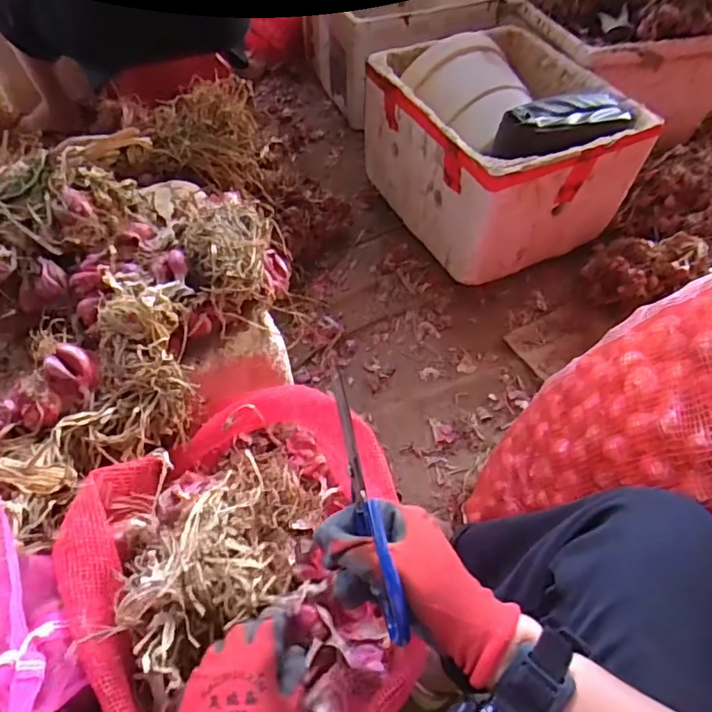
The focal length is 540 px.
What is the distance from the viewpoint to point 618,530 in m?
0.400

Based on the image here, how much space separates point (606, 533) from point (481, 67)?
3.400 feet

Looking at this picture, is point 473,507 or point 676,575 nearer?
point 676,575

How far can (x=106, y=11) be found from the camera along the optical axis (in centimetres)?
123.2

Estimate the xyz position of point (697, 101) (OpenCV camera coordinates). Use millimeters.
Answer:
(922, -688, 1462)

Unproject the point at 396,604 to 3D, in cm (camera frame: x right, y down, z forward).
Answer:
(2.6, 16.1, 35.2)

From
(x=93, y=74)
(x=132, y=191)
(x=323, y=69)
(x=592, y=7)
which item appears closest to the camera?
(x=132, y=191)

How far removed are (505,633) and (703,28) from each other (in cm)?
151.9

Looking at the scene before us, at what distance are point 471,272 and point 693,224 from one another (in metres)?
0.632

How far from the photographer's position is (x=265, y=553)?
1.600 feet

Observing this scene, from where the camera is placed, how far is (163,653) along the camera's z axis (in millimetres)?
415

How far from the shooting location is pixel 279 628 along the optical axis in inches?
16.80

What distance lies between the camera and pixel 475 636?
33.4cm

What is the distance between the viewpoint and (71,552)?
1.481 ft

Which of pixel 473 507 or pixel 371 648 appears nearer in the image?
pixel 371 648

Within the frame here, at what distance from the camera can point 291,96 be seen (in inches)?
68.21

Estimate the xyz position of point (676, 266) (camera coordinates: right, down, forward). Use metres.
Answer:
(0.700, -0.195, 1.181)

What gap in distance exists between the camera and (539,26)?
1296 mm

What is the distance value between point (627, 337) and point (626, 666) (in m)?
0.328

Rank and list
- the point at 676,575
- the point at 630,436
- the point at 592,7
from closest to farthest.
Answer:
the point at 676,575
the point at 630,436
the point at 592,7

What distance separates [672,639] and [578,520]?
107 mm

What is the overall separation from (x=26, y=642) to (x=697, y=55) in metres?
1.711

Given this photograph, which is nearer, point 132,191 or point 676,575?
point 676,575
